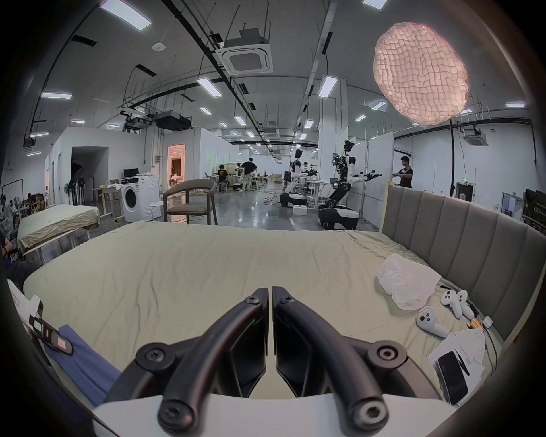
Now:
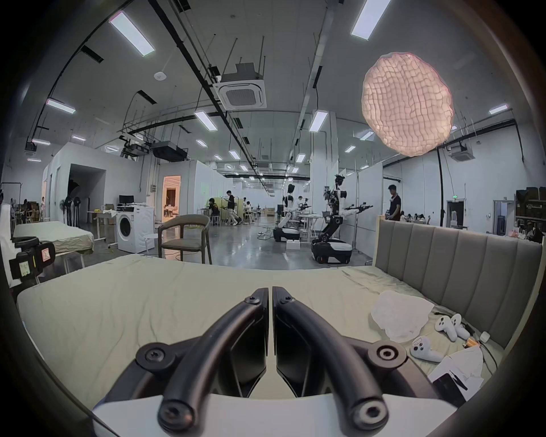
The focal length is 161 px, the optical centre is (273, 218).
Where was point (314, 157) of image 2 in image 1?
[323, 124]
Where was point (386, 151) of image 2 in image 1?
[398, 122]
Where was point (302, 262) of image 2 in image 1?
[308, 227]
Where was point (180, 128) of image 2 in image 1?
[182, 97]
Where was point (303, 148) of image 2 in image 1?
[312, 114]
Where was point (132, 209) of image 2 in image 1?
[137, 180]
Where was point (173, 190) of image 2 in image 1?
[178, 160]
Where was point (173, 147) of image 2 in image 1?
[176, 116]
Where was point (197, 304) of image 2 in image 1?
[200, 262]
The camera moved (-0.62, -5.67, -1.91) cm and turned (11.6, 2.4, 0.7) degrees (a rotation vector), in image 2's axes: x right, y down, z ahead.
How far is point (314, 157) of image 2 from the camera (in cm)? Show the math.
In image 1: (323, 124)
Lens distortion: too large to triangulate
Depth ≈ 607.0 cm
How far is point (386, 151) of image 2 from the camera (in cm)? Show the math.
In image 1: (398, 122)
Lens distortion: too large to triangulate
Depth ≈ 720.6 cm
